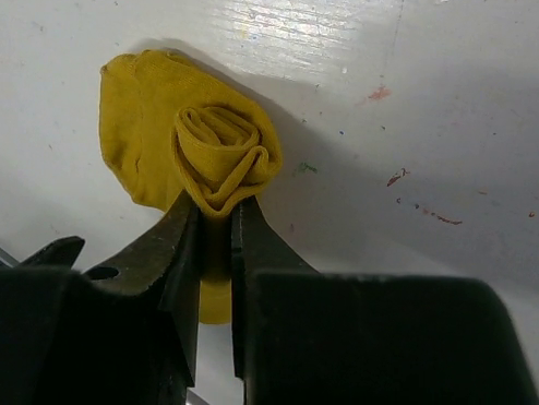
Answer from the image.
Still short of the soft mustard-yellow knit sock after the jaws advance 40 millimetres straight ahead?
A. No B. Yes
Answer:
A
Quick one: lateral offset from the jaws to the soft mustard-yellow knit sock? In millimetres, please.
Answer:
15 millimetres to the left
